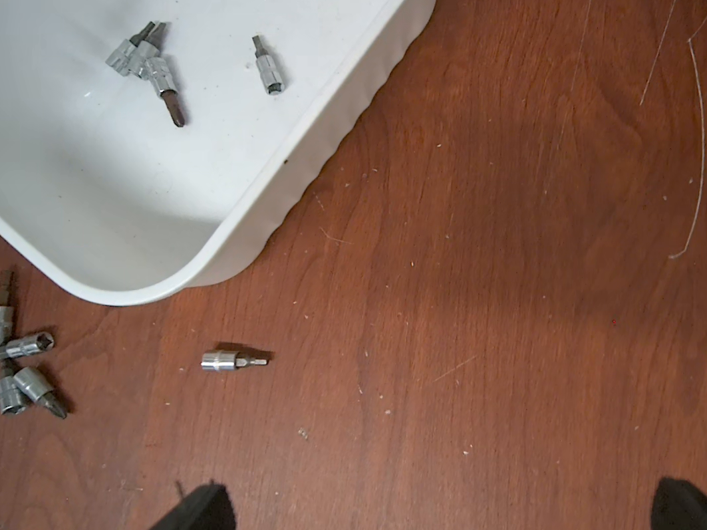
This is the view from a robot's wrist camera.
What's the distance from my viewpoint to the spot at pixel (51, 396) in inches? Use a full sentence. Relative to the camera, the spot at pixel (51, 396) sits at a depth of 11.0 inches.
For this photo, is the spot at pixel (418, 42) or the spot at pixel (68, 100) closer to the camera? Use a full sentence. The spot at pixel (418, 42) and the spot at pixel (68, 100) differ in depth, and the closer of them is the spot at pixel (418, 42).
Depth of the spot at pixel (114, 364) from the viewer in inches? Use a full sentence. The spot at pixel (114, 364) appears at a camera distance of 10.9 inches.
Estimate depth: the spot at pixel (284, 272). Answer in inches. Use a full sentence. The z-distance from the camera to the spot at pixel (284, 272) is 10.1 inches.
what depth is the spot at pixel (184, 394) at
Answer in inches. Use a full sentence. Along the camera's viewing axis, the spot at pixel (184, 394) is 10.5 inches out.
